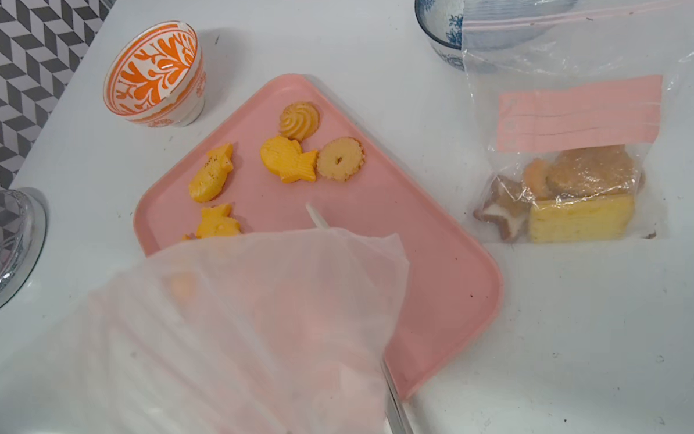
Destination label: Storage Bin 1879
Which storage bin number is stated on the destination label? The destination label states storage bin number 1879.
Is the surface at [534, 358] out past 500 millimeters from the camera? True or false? false
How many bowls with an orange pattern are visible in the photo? One bowl
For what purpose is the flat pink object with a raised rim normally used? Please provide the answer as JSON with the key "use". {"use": "holding, serving or carrying items such as food"}
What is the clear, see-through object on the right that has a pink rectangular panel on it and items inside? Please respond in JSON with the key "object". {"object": "plastic bag"}
